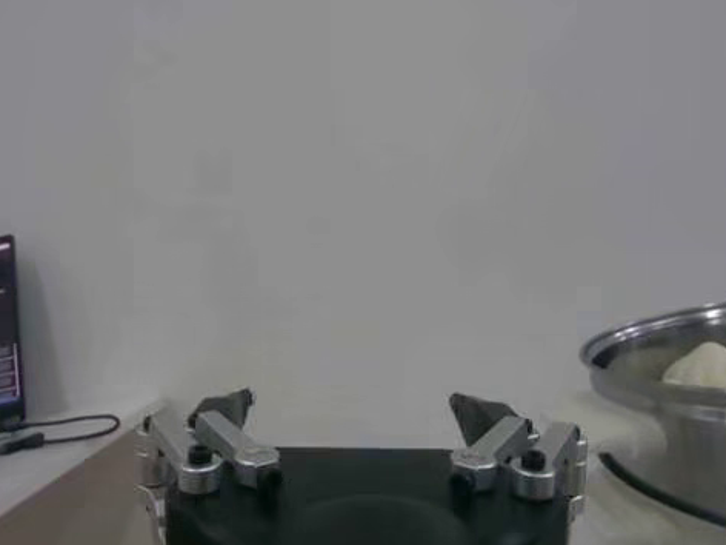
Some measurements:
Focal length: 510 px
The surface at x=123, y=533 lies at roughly 67.6cm from the camera.
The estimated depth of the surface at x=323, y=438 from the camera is 66.4cm.
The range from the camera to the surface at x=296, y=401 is 66.7cm.
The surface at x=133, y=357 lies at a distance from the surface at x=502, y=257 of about 51.3cm.
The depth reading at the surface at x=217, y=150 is 67.7cm.
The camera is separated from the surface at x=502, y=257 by 65.0cm.
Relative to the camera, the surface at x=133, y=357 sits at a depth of 68.1cm.
